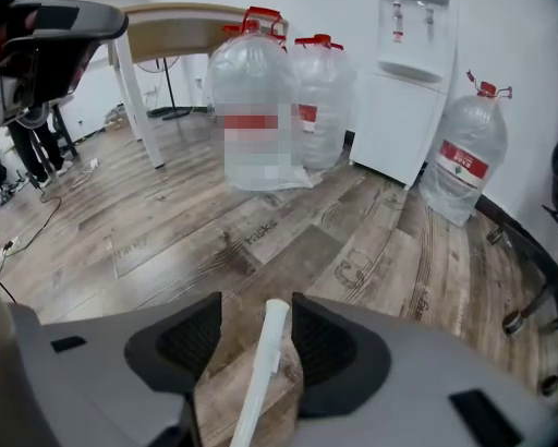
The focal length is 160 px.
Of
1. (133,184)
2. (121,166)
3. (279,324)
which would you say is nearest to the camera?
(279,324)

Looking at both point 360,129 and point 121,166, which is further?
point 121,166

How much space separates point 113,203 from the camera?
46.0 centimetres

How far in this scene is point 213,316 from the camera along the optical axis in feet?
0.280

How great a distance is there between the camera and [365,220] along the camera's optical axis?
18.18 inches

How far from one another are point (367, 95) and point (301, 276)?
2.223ft

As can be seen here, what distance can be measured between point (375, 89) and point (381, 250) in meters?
0.564

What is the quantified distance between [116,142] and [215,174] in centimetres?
167.3

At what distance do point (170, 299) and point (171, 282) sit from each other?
0.122 ft

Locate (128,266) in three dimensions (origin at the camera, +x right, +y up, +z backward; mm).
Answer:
(-368, -114, -305)

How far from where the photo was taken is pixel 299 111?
1.538 ft

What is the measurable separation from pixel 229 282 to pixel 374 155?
0.709 meters

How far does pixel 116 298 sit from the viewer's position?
0.247 m

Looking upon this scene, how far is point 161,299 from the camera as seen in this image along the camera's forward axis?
10.67 inches

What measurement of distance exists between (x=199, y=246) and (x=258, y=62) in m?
0.483

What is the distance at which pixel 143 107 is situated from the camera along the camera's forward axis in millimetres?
457

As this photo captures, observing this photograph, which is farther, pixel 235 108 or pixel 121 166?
pixel 121 166

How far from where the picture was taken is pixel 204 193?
1.690ft

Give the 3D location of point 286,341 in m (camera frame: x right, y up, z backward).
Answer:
(0.016, -0.200, -0.249)

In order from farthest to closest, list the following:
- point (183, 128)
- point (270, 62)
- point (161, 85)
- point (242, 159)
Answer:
point (161, 85)
point (183, 128)
point (242, 159)
point (270, 62)

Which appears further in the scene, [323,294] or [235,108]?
[235,108]

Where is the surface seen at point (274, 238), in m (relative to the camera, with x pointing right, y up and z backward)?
(-0.012, -0.036, -0.402)

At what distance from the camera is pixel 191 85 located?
155.5 centimetres
